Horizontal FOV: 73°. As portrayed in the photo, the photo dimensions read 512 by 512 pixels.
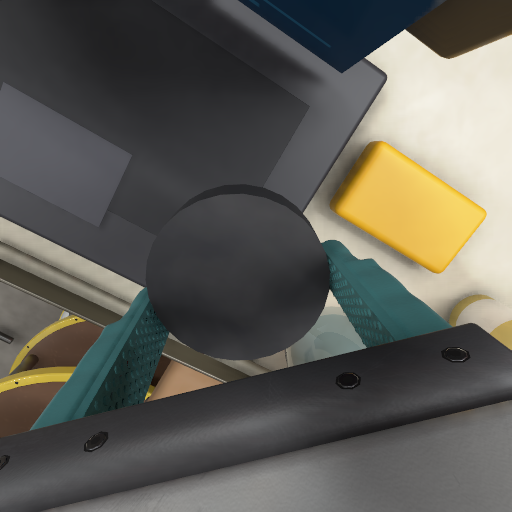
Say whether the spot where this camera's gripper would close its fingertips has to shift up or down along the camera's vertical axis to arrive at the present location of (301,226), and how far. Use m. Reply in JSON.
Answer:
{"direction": "up", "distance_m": 0.028}

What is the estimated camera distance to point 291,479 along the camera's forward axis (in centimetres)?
4.9

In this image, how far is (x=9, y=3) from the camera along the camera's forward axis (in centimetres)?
28.0

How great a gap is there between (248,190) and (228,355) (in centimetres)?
8.3

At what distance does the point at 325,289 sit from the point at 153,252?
0.265ft

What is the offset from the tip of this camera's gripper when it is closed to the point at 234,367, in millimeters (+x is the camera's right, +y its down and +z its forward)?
(-19, 118, 222)

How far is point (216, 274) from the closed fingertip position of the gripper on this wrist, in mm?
41

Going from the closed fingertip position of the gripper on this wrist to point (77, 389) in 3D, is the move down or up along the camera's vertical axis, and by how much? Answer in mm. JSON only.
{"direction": "down", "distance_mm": 26}

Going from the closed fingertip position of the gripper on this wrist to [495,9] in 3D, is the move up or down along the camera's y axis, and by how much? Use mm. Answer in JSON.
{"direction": "up", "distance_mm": 110}

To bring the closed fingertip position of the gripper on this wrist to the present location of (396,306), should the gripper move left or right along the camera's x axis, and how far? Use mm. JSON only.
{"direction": "right", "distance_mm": 49}

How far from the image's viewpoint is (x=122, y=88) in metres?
0.30

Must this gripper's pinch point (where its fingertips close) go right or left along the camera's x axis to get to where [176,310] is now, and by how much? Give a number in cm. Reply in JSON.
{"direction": "left", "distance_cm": 3.1}

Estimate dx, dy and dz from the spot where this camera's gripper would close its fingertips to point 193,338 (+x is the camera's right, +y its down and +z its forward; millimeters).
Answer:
(-24, 26, -16)

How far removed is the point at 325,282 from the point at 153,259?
7.9 cm

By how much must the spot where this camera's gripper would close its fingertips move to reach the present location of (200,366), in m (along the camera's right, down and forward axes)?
(-0.054, 0.107, 0.192)

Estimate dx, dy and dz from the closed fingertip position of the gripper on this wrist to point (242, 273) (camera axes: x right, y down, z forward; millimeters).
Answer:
(1, -8, -40)

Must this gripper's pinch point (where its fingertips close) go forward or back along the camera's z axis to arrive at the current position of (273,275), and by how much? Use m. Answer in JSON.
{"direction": "back", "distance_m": 0.034}

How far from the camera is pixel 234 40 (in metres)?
0.29

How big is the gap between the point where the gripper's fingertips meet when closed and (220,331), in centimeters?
3.2

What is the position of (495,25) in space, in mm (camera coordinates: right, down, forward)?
(98, -94, 140)
